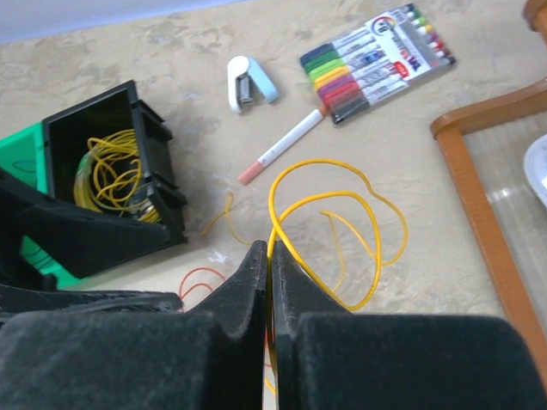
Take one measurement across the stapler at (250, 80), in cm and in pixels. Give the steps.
Physical size ≈ 4.6 cm
Opposite edges: (228, 88), (266, 75)
Apparent size = √((266 − 228)² + (88 − 75)²) = 40 px
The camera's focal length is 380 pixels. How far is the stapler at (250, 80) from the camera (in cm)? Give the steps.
Distance from the camera = focal length × physical size / apparent size = 380 × 4.6 / 40 = 43.7 cm
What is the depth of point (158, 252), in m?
0.42
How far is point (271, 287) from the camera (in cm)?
10.1
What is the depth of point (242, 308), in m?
0.08
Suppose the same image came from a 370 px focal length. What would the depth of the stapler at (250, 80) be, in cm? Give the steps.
Distance from the camera = focal length × physical size / apparent size = 370 × 4.6 / 40 = 42.5 cm
